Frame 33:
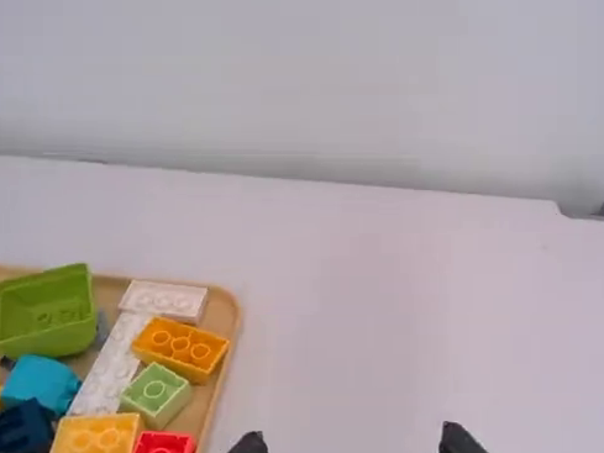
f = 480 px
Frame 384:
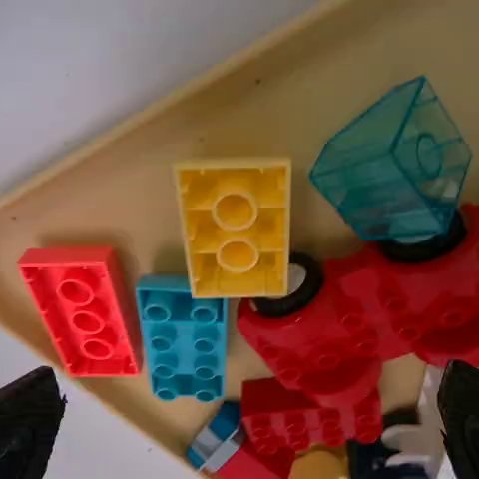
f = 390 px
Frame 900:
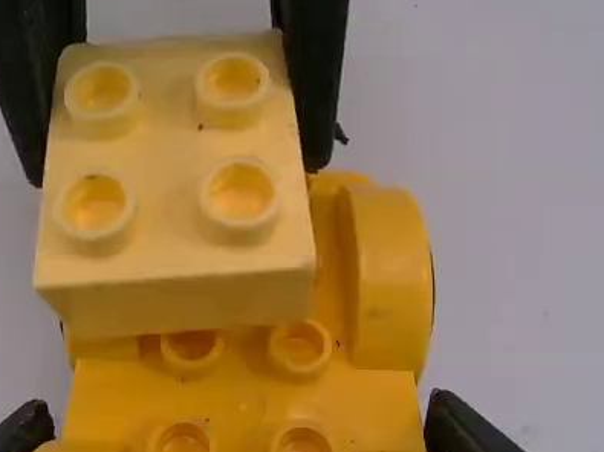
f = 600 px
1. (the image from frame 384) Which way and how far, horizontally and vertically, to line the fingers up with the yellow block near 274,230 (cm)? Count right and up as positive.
0.8, 2.2
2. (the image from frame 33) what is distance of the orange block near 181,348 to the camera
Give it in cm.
35.6
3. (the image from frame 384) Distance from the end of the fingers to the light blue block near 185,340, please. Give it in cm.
6.1
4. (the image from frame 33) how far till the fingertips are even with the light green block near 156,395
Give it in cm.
18.1
